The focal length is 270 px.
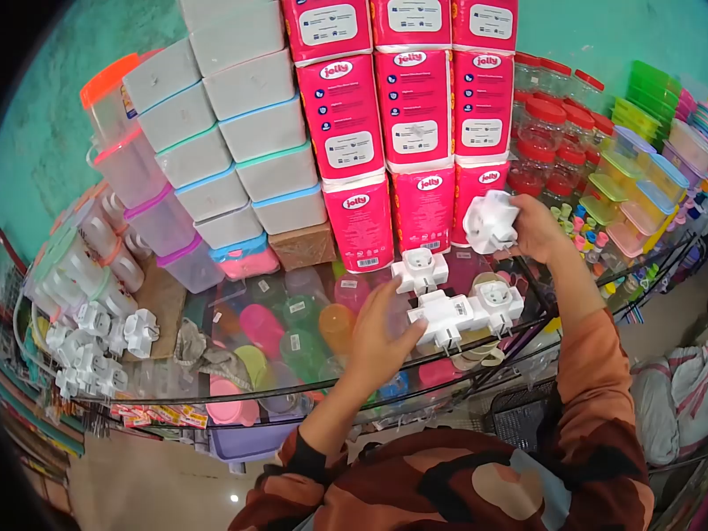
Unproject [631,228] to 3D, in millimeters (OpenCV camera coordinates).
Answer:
(622, -93, 367)

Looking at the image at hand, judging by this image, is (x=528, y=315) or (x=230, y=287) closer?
(x=528, y=315)

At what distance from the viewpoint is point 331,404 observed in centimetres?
28.3

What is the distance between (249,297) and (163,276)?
0.233 meters

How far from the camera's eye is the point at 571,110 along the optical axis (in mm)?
367

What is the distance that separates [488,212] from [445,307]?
144mm

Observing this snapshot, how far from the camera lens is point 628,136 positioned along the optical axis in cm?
26.7

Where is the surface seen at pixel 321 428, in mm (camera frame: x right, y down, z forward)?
(-44, 189, 276)

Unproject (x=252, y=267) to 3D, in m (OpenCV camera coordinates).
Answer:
(-0.187, 0.002, 0.475)

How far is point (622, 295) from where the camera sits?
23.47 inches

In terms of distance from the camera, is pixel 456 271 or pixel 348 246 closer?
pixel 348 246

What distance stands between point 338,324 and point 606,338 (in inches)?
16.72

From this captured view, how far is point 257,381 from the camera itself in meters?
0.484

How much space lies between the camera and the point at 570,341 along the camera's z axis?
0.257m

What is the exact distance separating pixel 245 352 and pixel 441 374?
492mm

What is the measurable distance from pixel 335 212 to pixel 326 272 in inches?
8.35

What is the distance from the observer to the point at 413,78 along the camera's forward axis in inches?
10.35

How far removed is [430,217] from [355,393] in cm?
28.6

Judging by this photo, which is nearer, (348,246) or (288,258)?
(348,246)

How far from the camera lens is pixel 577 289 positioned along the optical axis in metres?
0.252

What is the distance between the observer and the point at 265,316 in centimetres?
50.4
